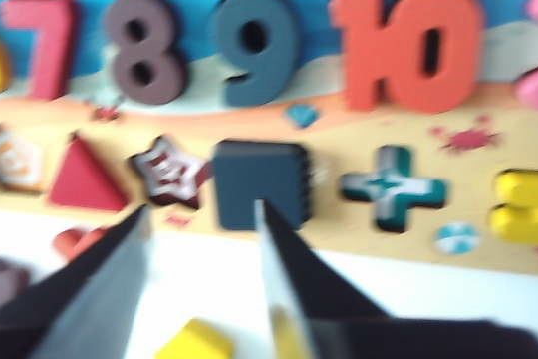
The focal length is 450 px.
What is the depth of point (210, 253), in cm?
19.6
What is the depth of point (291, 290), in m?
0.073
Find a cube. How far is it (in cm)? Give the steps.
Pixel: (260, 183)
Endpoints: (214, 184), (311, 184)
Apparent size = 311 - 214 = 97 px
Physical size ≈ 3.5 cm
Depth = focal length · physical size / apparent size = 450 · 3.5 / 97 = 16.2 cm
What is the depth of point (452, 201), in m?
0.155
